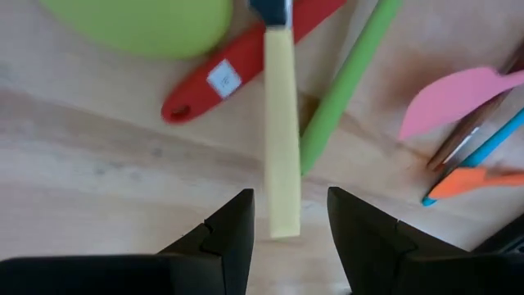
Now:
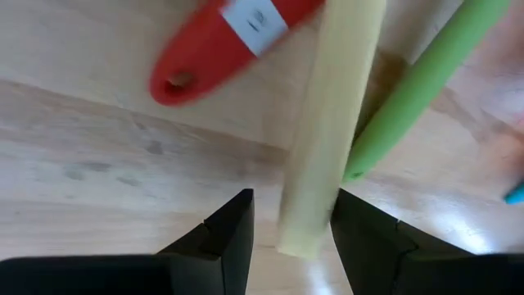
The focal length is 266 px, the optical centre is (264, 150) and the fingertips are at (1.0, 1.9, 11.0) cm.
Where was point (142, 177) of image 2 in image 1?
[145, 174]
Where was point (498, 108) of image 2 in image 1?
[391, 132]
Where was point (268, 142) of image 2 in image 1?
[235, 150]
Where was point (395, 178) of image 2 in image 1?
[329, 181]
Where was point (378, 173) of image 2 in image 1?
[316, 177]
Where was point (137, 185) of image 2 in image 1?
[140, 180]
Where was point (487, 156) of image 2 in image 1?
[395, 168]
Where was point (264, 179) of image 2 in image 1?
[232, 178]
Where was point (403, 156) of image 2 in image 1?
[331, 164]
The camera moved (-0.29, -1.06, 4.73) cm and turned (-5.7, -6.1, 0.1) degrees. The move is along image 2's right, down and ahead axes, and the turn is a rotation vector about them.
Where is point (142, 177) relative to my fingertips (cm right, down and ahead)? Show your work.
Same point in image 1: (145, 174)
Lens distortion: small
Without the rotation = (145, 174) rotated by (5.7, 6.1, -0.1) degrees = (178, 147)
Disparity in x = 178 − 142 = 36 px
Pixels from centre = 178 − 264 = -86 px
Depth = (focal length × move right − pixels from centre × move ahead) ÷ disparity = (266 × (-0.29) − (-86) × 4.73) ÷ 36 = (-77.14 − (-406.78)) ÷ 36 = 329.64 ÷ 36 = 9.2 cm
Right of the camera = (x − centre x) × depth ÷ focal length = (142 − 264) × 9.2 ÷ 266 = -4.2 cm
Down from the camera = (y − centre y) × depth ÷ focal length = (177 − 150) × 9.2 ÷ 266 = 0.9 cm
Offset = (right, down, depth) − fingertips = (-4.2, 0.9, 9.2) − (1.0, 1.9, 11.0) = (-5.2, -1.0, -1.8) cm
Is that point where the fingertips would close? no
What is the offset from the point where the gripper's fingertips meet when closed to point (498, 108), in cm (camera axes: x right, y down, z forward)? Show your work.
Same point in image 1: (391, 132)
Lens distortion: small
Without the rotation = (391, 132) rotated by (5.7, 6.1, -0.1) degrees = (430, 103)
Disparity in x = 430 − 498 = -68 px
Pixels from centre = 430 − 264 = 166 px
Depth = (focal length × move right − pixels from centre × move ahead) ÷ disparity = (266 × (-0.29) − 166 × 4.73) ÷ (-68) = (-77.14 − 785.18) ÷ (-68) = -862.32 ÷ (-68) = 12.7 cm
Right of the camera = (x − centre x) × depth ÷ focal length = (498 − 264) × 12.7 ÷ 266 = 11.2 cm
Down from the camera = (y − centre y) × depth ÷ focal length = (108 − 150) × 12.7 ÷ 266 = -2.0 cm
Offset = (right, down, depth) − fingertips = (11.2, -2.0, 12.7) − (1.0, 1.9, 11.0) = (10.2, -3.9, 1.7) cm
Is that point where the fingertips would close? no
